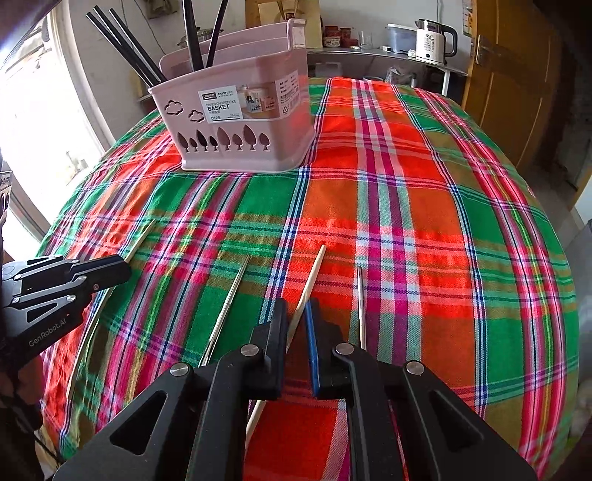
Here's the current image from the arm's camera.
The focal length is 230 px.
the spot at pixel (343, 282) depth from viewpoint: 13.4 cm
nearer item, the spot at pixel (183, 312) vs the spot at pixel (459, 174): the spot at pixel (183, 312)
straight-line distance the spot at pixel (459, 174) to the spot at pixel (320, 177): 14.7 cm
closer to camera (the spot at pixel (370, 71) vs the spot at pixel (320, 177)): the spot at pixel (320, 177)
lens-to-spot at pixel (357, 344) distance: 11.2 cm
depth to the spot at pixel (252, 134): 18.0 cm
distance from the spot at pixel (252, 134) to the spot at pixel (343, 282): 14.5 cm
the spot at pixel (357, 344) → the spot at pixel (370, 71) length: 157.3 cm
